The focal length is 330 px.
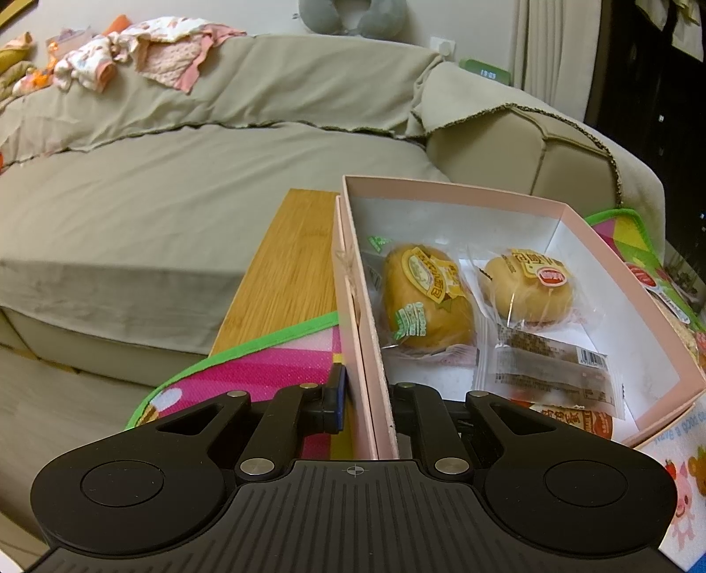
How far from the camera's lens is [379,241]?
217 millimetres

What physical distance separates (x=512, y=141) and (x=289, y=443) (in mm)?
437

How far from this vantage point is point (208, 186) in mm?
482

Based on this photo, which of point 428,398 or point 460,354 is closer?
point 428,398

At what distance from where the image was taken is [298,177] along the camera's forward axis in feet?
1.723

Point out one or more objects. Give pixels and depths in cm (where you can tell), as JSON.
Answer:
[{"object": "pale pink cardboard box", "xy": [459, 194], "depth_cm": 21.3}, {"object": "clear-wrapped dark snack bar", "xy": [550, 368]}, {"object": "beige covered sofa", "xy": [176, 211], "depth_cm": 43.5}]

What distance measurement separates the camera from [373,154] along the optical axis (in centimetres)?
65.9

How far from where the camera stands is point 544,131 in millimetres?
300

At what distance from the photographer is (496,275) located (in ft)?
0.668

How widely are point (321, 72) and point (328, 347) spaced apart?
817 millimetres

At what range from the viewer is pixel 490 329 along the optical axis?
0.546 ft

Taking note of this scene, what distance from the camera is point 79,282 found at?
15.29 inches

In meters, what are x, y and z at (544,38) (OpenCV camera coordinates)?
(0.465, -0.613, 0.521)

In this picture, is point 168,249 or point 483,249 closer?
point 483,249

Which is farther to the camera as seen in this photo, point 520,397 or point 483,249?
point 483,249

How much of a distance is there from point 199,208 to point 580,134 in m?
0.531

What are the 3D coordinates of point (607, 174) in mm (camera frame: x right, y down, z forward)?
(321, -147, 306)

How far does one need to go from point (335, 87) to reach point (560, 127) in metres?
0.631
